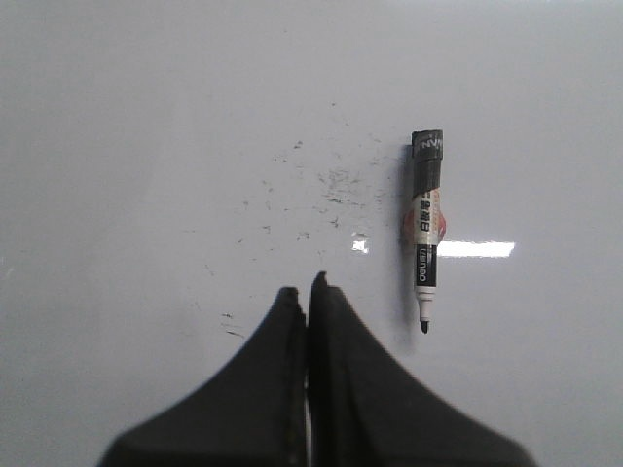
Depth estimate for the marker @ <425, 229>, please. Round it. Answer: 32 centimetres.
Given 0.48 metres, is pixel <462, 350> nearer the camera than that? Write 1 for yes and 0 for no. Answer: 1
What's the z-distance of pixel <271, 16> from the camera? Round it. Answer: About 37 centimetres from the camera.
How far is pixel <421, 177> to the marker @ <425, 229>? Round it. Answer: Approximately 4 centimetres.
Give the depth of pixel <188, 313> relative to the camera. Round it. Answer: Pixel <188, 313> sits about 36 centimetres away.
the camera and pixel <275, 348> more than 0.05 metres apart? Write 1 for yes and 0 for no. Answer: 1
